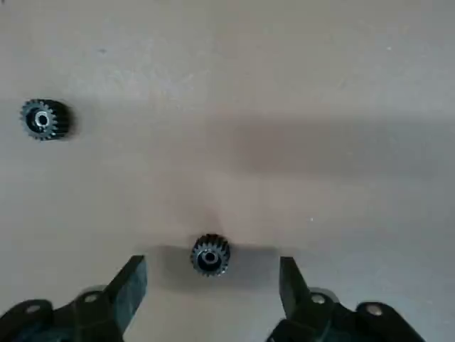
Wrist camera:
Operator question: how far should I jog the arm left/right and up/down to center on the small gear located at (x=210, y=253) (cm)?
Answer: 0.2 centimetres to the left, 0.7 centimetres up
